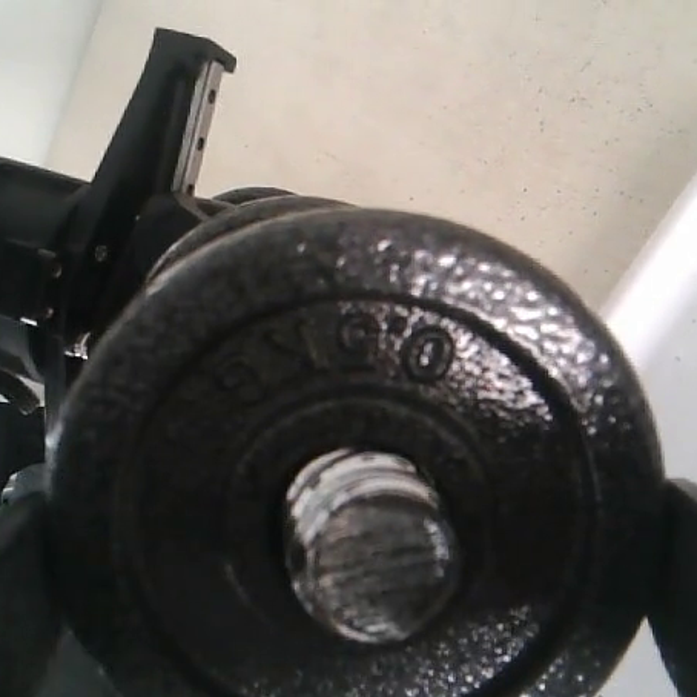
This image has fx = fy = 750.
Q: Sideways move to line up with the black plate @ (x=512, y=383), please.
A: From here, 2 cm right.
